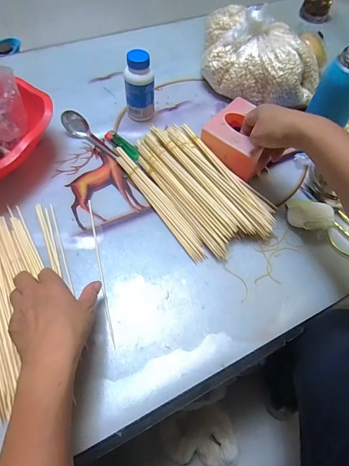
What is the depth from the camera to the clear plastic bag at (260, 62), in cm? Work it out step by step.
Edges: (201, 65), (318, 65)
Real size across the line of sight ≈ 24.9 cm
Size in pixels = 318 - 201 = 117 px
Focal length ≈ 320 px
Depth = focal length × real size / size in pixels = 320 × 24.9 / 117 = 68.1 cm
